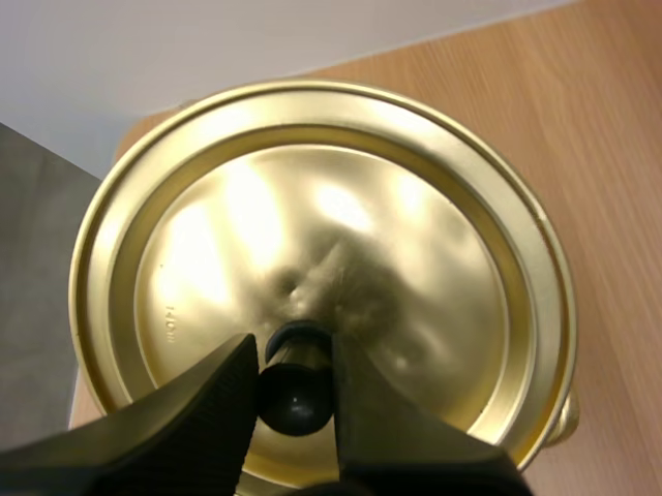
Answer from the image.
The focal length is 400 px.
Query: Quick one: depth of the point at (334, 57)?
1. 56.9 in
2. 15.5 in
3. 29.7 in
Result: 2
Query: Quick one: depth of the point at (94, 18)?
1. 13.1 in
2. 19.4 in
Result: 1
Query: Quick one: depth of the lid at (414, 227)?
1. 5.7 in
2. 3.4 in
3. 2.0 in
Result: 1
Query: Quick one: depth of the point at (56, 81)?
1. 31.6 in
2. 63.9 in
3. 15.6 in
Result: 3
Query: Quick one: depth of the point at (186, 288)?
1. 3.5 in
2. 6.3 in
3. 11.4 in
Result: 2
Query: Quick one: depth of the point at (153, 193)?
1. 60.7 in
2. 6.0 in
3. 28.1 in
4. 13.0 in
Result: 2
